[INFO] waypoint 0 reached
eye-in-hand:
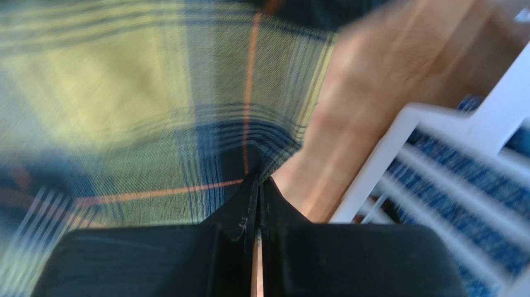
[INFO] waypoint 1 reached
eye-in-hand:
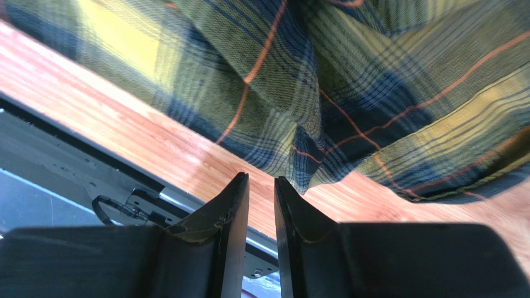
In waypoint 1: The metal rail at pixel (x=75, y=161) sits 23.4 cm from the gripper's fingertips.
